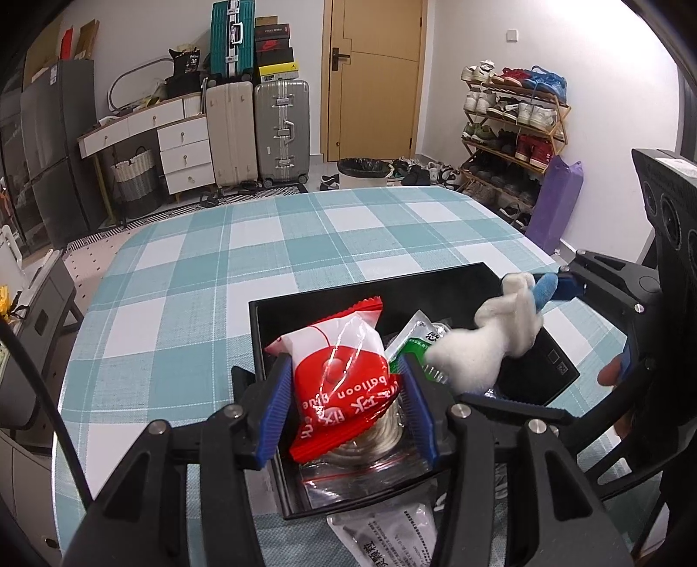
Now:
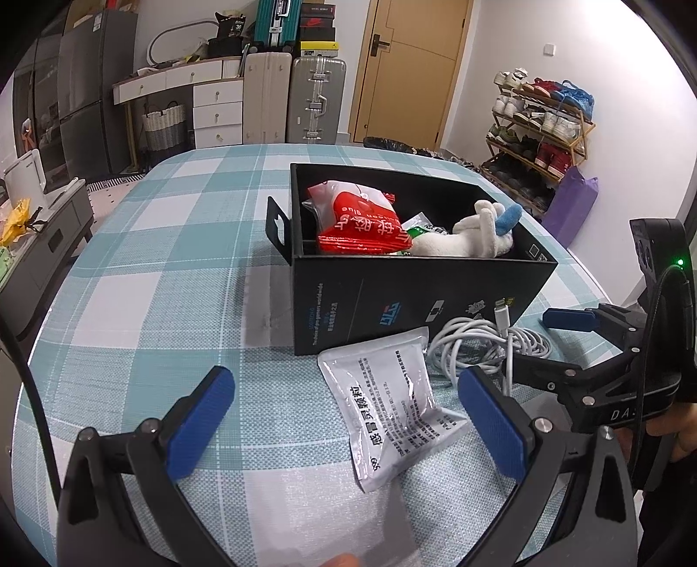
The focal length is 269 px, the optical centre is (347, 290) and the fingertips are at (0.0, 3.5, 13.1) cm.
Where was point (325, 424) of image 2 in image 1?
out of view
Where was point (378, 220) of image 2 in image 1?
[355, 399]
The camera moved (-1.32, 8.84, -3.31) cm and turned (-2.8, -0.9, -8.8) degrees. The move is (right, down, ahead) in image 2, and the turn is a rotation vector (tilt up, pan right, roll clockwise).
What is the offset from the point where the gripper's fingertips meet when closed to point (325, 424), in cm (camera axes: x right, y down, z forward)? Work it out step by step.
In image 1: out of view, so can't triangulate
Estimated depth ≈ 13.1 cm
Right of the camera ≈ -1.2 cm
Down from the camera ≈ 7.2 cm
From the fingertips = (right, down, depth) - fingertips = (-1.2, 7.2, 13.1) - (0.0, 3.5, 13.1) = (-1.2, 3.7, 0.0) cm
Between the fingers? no
